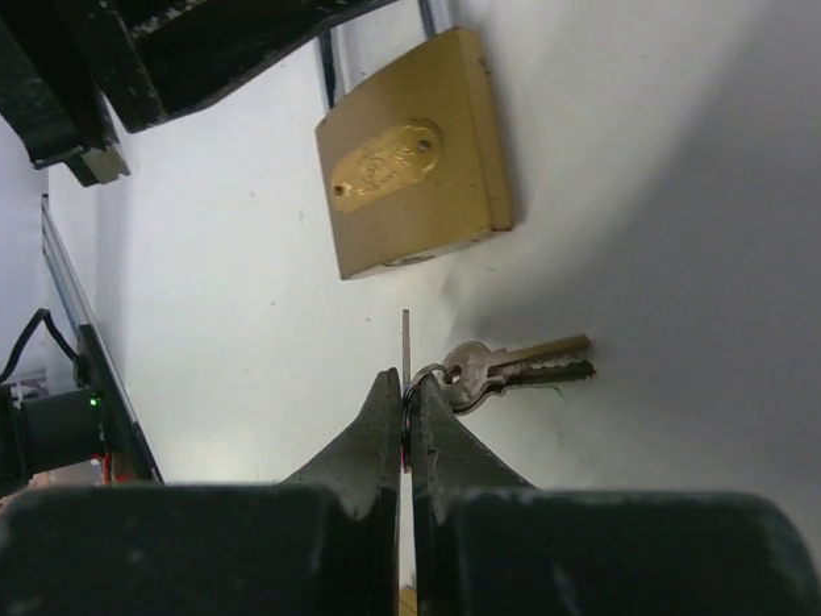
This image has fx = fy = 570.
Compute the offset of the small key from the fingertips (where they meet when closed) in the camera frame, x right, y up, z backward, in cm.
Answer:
(2.0, 0.3, 0.7)
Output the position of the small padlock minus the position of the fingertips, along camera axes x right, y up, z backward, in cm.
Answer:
(0.0, 6.4, 0.4)
